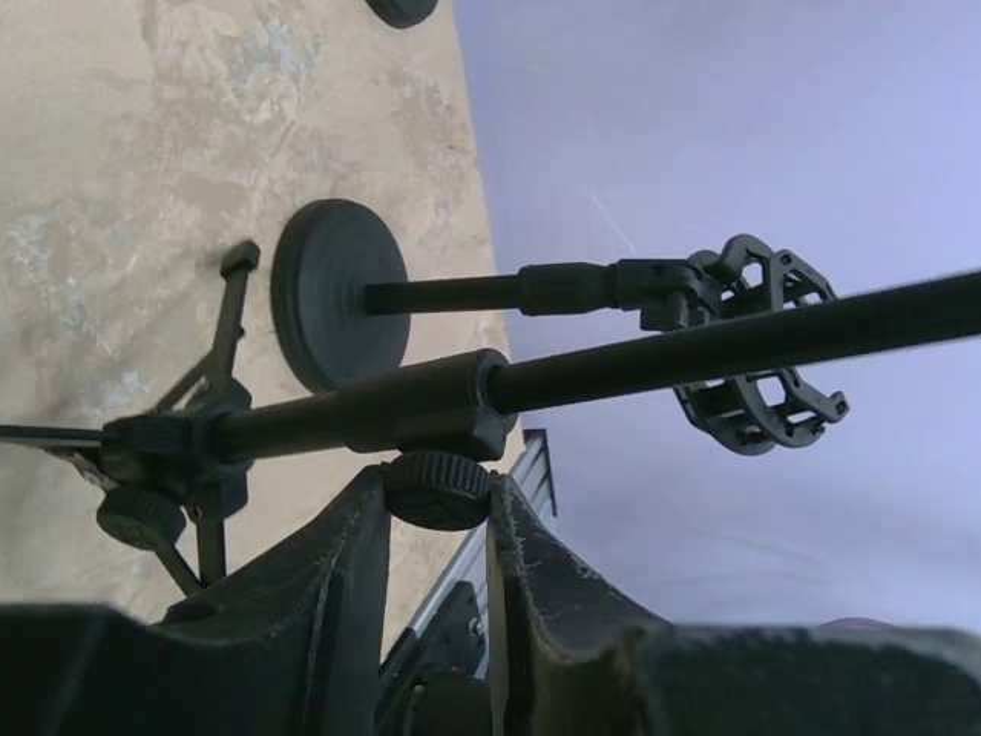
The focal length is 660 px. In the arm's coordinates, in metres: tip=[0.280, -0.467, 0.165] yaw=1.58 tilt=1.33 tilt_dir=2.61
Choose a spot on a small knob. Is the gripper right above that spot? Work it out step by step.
Small knob: pixel (436, 480)
Going straight down, the gripper lands at: (209, 478)
Error right in the picture ≈ -0.022 m (measured in the arm's xy plane; from this camera angle, the point appears right of the landing spot)
Error up in the picture ≈ 0.000 m
Picture right, in the arm's axes = (cos(yaw), sin(yaw)) = (cos(1.58), sin(1.58)) = (-0.009, 1.000)
Picture up, in the arm's axes = (-sin(yaw), cos(yaw)) = (-1.000, -0.009)
Move = error right × picture right + error up × picture up = -0.022 × (-0.009, 1.000) + 0.000 × (-1.000, -0.009) = (0.000, -0.022) m
New position = tip + move = (0.280, -0.467) + (0.000, -0.022) = (0.280, -0.489) m
Distance to move = √(0.000² + (-0.022)²) = 0.022 m
Lined up (within 0.02 m)? 0.022 ≥ 0.02, so no
